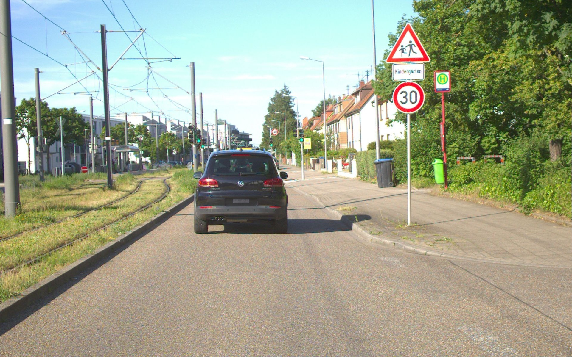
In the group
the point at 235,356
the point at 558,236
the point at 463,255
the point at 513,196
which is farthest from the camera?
the point at 513,196

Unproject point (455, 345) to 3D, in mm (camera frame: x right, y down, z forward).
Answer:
(1405, 1390, 8345)

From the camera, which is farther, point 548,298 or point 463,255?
point 463,255

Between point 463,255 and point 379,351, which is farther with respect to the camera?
point 463,255

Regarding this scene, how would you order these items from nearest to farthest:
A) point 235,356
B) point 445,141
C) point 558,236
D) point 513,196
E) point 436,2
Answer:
point 235,356, point 558,236, point 513,196, point 436,2, point 445,141

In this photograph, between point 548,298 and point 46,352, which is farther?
point 548,298

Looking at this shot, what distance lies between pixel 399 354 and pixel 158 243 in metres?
10.5

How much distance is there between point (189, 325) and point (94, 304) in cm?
166

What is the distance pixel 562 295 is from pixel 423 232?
7.05 metres

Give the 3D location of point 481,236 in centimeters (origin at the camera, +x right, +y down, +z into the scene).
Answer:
(327, 101, 1691)

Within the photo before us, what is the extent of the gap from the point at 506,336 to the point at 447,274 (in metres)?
4.41

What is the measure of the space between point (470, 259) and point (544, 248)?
1454 millimetres

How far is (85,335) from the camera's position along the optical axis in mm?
8810

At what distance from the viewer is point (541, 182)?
21.2 m

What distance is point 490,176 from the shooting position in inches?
1018

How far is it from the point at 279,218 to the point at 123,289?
24.9 feet

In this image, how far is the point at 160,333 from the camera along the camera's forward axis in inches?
350

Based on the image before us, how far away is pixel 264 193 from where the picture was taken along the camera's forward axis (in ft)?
62.3

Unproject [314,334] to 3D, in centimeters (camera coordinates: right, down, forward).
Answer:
(26, 138, 885)

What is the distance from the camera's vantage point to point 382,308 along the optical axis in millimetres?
10214

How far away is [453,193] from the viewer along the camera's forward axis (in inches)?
1130

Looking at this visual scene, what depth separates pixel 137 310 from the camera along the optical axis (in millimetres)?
10203

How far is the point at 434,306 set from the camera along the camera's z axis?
1041 centimetres
